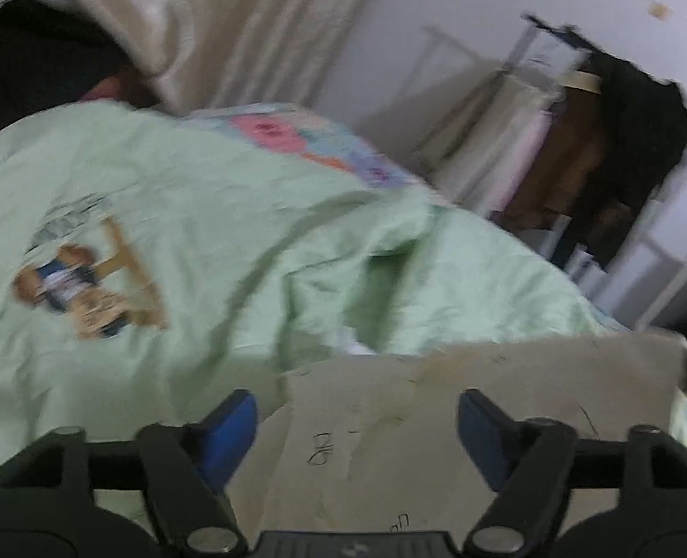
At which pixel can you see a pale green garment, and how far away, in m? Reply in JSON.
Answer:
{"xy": [192, 249], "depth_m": 0.491}

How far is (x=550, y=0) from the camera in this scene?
1.38 meters

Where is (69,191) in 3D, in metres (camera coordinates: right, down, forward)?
(-0.289, -0.093, 0.448)

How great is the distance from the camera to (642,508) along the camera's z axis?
0.06 m

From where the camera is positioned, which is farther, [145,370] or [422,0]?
[422,0]

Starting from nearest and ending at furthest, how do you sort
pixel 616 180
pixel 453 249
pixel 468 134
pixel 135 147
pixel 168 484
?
pixel 168 484 < pixel 135 147 < pixel 453 249 < pixel 616 180 < pixel 468 134

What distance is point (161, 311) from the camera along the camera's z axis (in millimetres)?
403

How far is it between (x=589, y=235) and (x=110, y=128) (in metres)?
1.22

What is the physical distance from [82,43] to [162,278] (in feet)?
1.49

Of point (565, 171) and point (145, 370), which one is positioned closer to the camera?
point (145, 370)

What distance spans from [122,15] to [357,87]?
1.24 m

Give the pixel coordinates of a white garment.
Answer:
(565, 383)

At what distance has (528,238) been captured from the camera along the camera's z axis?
136.4 cm

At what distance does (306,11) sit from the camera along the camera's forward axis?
1.36 meters

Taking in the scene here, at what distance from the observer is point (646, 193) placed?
1.12 metres

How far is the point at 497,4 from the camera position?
1.46m

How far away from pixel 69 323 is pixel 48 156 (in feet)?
0.61

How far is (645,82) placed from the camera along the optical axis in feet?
3.48

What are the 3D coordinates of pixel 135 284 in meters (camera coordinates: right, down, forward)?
(-0.187, 0.005, 0.409)
